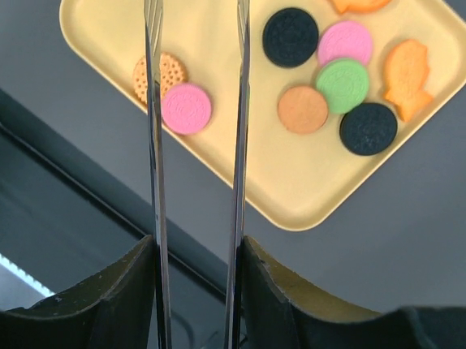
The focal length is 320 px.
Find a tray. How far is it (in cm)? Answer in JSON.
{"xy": [302, 176], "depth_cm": 30.0}
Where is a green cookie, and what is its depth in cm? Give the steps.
Position in the image: (342, 81)
Opposite edges: (331, 63), (357, 106)
Size in the image = √((357 − 331)² + (106 − 63)²) = 50 px
True size ≈ 4.3 cm
Distance = focal length × true size ÷ size in the image = 320 × 4.3 ÷ 50 = 27.5 cm
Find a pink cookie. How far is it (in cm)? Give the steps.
Position in the image: (187, 105)
Opposite edges: (168, 91), (204, 126)
Size in the image = √((204 − 168)² + (126 − 91)²) = 50 px
True size ≈ 4.4 cm
Distance = focal length × true size ÷ size in the image = 320 × 4.4 ÷ 50 = 28.2 cm
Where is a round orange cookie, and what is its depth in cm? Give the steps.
Position in the image: (302, 105)
Opposite edges: (278, 110), (328, 110)
Size in the image = 328 − 278 = 50 px
True size ≈ 4.2 cm
Distance = focal length × true size ÷ size in the image = 320 × 4.2 ÷ 50 = 26.9 cm
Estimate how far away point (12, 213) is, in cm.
34.2
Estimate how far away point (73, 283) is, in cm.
35.4
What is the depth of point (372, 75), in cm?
27.0
